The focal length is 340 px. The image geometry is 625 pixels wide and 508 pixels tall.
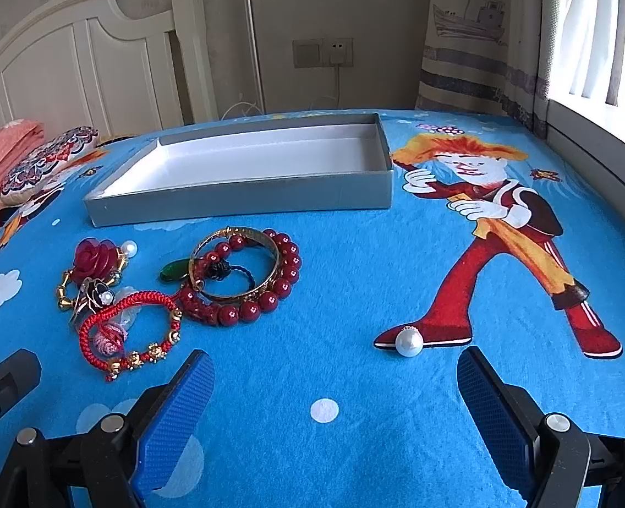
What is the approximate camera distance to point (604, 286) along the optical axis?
171 mm

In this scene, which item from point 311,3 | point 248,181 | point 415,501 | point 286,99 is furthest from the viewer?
point 286,99

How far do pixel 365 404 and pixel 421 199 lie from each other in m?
0.186

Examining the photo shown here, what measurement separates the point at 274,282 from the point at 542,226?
0.214 meters

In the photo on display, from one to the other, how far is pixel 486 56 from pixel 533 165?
386 mm

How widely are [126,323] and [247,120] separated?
1.349 ft

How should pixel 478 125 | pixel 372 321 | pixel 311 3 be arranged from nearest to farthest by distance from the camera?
pixel 372 321, pixel 478 125, pixel 311 3

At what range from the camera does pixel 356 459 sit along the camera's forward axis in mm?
122

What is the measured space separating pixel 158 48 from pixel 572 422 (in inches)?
47.30

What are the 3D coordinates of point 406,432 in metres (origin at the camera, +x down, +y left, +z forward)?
(0.077, -0.040, 0.129)

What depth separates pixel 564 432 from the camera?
5.5 cm

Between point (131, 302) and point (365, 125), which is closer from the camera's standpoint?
point (131, 302)

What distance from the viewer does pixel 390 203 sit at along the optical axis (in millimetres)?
260

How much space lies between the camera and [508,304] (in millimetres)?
175

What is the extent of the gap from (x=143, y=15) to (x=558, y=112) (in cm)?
118.0

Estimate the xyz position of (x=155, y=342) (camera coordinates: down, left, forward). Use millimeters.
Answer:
(51, 94, 182)

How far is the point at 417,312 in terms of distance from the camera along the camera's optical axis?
0.595 feet

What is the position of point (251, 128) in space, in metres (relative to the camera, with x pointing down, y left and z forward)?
(-0.157, 0.078, 0.402)

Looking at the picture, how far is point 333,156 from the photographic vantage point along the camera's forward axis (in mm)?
353

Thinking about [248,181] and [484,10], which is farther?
[484,10]

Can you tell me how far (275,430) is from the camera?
0.449ft

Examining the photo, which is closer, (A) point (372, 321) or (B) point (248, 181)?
(A) point (372, 321)

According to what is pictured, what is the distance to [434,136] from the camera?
39.0 centimetres
